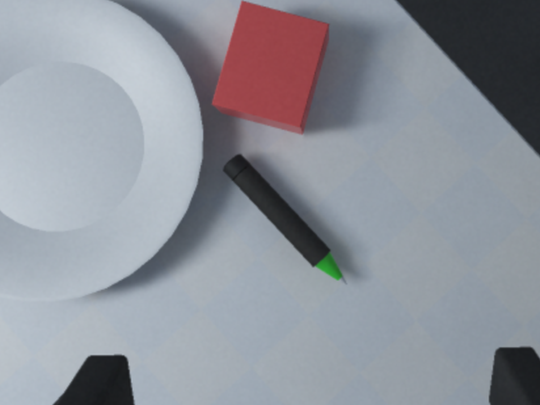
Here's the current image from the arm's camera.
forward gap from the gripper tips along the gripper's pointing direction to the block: 222 mm
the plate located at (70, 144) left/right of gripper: left
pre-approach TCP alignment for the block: left by 24 mm; up by 39 mm
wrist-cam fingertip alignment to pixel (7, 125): left by 198 mm; up by 1 mm
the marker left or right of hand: left
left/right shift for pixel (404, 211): right by 60 mm
